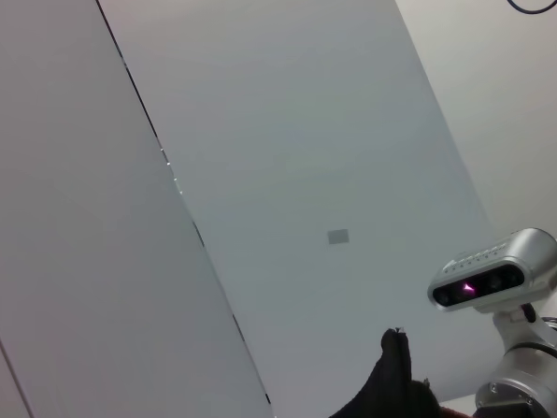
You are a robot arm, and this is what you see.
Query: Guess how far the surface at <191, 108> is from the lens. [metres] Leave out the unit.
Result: 0.870
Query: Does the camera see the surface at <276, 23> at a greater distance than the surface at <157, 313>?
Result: yes
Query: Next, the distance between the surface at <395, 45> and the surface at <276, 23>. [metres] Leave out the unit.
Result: 0.174
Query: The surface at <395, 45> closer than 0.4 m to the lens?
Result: no
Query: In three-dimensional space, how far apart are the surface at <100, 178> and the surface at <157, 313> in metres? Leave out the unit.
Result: 0.185
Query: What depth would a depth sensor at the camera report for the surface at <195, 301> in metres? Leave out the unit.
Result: 0.812
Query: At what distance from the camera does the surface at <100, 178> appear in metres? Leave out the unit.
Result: 0.717
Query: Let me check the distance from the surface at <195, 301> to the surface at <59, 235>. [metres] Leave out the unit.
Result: 0.253
